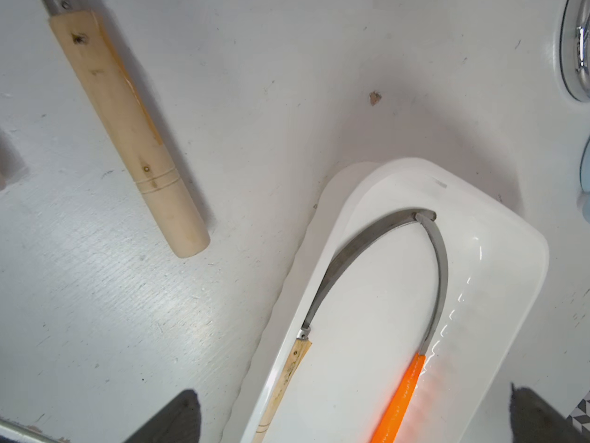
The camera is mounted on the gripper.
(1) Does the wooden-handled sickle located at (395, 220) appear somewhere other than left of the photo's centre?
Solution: yes
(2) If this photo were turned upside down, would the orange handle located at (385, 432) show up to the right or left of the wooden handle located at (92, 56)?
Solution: left
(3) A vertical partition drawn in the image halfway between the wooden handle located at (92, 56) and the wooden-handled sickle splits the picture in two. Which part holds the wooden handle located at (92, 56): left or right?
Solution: left
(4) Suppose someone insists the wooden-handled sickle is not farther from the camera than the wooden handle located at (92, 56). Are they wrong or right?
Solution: wrong
